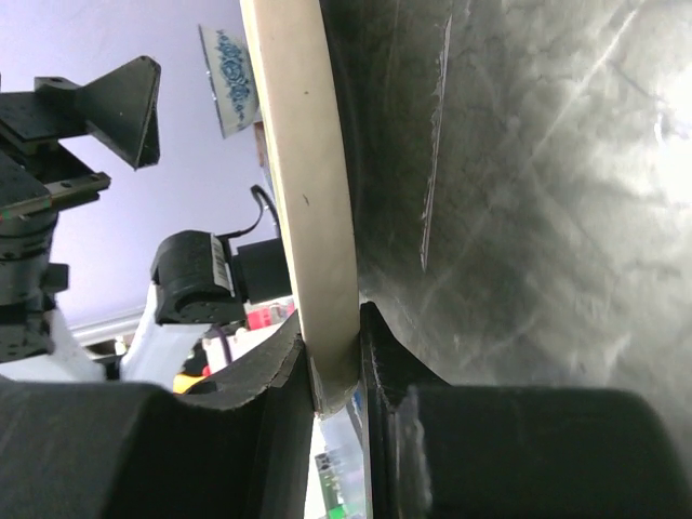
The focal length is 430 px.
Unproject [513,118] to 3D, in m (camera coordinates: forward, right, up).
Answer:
(0.096, 0.036, 0.032)

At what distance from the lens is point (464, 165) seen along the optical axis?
120 millimetres

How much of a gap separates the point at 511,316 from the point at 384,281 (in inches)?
4.18

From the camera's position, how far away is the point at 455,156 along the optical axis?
0.123 m

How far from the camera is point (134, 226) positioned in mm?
665

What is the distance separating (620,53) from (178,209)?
68.9 cm

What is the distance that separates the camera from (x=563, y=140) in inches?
3.27

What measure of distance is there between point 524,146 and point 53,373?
0.472m

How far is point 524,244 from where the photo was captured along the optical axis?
0.102 metres

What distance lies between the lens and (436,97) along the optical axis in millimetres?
126

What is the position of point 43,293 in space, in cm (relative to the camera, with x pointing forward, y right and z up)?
(37.0, -27.3, -3.2)

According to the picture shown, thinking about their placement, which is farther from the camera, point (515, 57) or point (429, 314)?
point (429, 314)

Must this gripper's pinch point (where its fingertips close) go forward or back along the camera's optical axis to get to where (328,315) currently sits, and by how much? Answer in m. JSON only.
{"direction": "back", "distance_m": 0.048}

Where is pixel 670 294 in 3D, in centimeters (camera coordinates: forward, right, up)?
(6.9, 5.2, -0.6)

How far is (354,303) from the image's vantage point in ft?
0.336

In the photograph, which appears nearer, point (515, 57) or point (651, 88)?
point (651, 88)

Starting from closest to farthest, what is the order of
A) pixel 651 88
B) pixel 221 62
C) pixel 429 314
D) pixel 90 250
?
pixel 651 88 → pixel 429 314 → pixel 221 62 → pixel 90 250

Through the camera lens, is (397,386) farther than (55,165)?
No

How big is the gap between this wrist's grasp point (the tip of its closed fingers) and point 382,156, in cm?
7.1

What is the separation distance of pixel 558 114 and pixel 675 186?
2.7 cm

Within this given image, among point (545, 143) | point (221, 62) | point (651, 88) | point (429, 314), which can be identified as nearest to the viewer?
point (651, 88)

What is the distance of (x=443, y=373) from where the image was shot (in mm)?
169

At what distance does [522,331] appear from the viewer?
111mm

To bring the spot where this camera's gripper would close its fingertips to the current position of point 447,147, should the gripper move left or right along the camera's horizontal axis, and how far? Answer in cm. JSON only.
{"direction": "right", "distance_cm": 3.3}

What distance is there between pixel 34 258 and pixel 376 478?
1.104 ft

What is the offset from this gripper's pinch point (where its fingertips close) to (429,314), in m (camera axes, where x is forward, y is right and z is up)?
(0.020, 0.035, -0.004)
